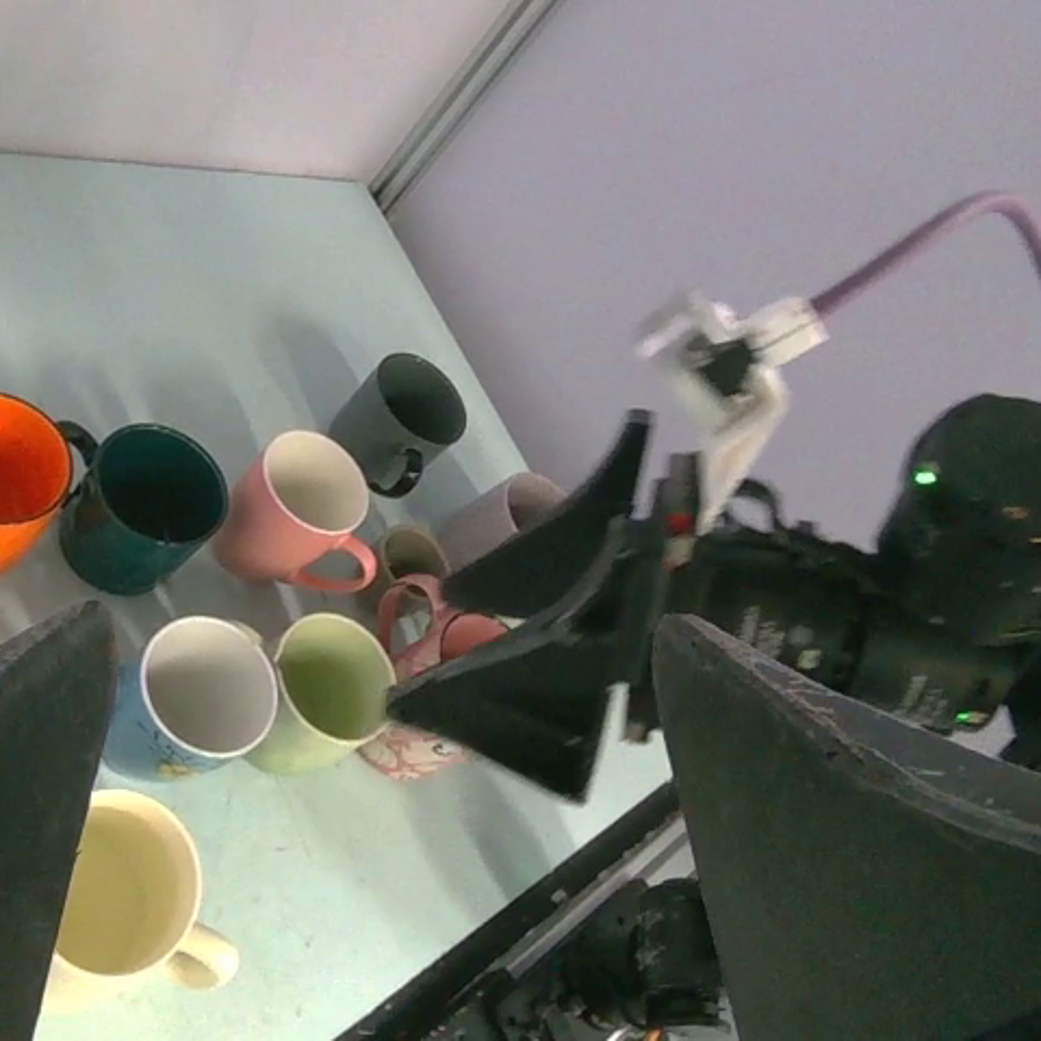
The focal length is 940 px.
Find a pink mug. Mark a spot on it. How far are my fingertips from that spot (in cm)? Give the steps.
Where the fingertips would meet: pixel (381, 635), depth ~ 14.9 cm
Pink mug: pixel (267, 536), depth ~ 63.1 cm
Forward = object depth - fingertip depth = 63.1 - 14.9 = 48.2 cm
Right of the fingertips ~ -8.2 cm
Down from the fingertips ~ -0.9 cm
Straight-line distance = sqrt(forward**2 + right**2 + down**2) = sqrt(48.2**2 + (-8.2)**2 + (-0.9)**2) = 48.9 cm
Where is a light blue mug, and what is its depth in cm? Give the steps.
Position in the image: (198, 688)
Opposite edges: (181, 776), (213, 619)
Size in the image = sqrt((213 - 181)**2 + (776 - 619)**2) = 160 px
Real size ~ 8.9 cm
Depth = focal length * real size / size in the image = 940 * 8.9 / 160 = 52.3 cm
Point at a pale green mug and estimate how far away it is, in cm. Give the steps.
Position in the image: (330, 660)
Opposite edges: (308, 770), (347, 619)
Size in the image = sqrt((347 - 308)**2 + (770 - 619)**2) = 156 px
Real size ~ 10.0 cm
Depth = focal length * real size / size in the image = 940 * 10.0 / 156 = 60.3 cm
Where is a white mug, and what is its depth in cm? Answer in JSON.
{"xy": [133, 933], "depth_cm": 48.8}
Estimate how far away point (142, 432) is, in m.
0.596
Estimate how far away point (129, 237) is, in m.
0.789
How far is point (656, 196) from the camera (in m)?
0.860
